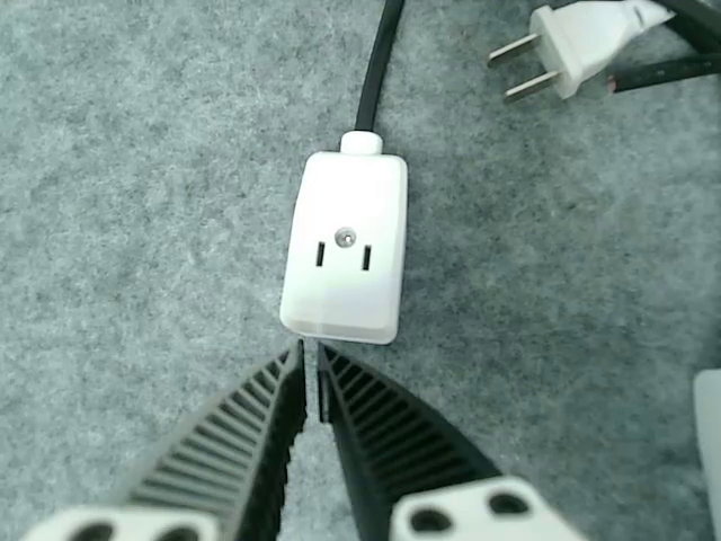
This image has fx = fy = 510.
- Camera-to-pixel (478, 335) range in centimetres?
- ~14.5 cm
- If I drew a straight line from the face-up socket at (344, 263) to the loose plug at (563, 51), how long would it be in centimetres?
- ~8.1 cm
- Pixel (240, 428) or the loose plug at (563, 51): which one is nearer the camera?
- pixel (240, 428)
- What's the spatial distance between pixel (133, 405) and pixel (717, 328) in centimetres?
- ~16.9 cm
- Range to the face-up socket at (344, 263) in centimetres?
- ~12.9 cm
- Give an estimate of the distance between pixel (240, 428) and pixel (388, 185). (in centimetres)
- ~7.1 cm
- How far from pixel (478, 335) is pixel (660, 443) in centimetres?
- ~5.5 cm
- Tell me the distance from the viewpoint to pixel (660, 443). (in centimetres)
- ~13.7 cm
